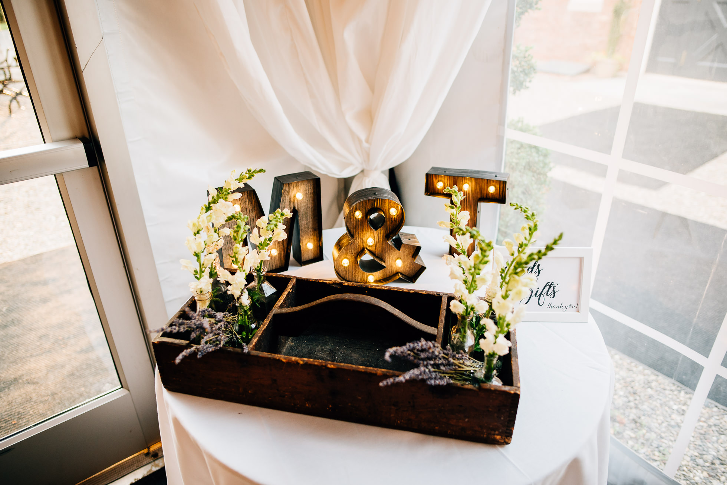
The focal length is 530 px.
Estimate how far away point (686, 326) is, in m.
1.146
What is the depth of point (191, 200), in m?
1.361
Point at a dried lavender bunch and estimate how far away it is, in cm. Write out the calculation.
Position in the image: (435, 364)
Endpoints: (384, 358), (481, 370)
Apparent span = sqrt((481 - 384)^2 + (370 - 358)^2) = 98 px
Actual span ≈ 15.4 cm
Depth = focal length * actual span / apparent span = 530 * 15.4 / 98 = 83.3 cm
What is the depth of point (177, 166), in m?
1.313
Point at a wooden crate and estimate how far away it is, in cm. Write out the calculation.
Position in the image: (347, 361)
Endpoints: (155, 338), (519, 385)
Apparent span = sqrt((519 - 155)^2 + (385 - 338)^2) = 367 px
Actual span ≈ 63.4 cm
Depth = focal length * actual span / apparent span = 530 * 63.4 / 367 = 91.6 cm
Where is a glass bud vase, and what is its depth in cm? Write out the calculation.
Position in the image: (262, 294)
Endpoints: (260, 269), (264, 319)
Apparent span = sqrt((264 - 260)^2 + (319 - 269)^2) = 50 px
Actual span ≈ 9.8 cm
Depth = focal length * actual span / apparent span = 530 * 9.8 / 50 = 103.9 cm
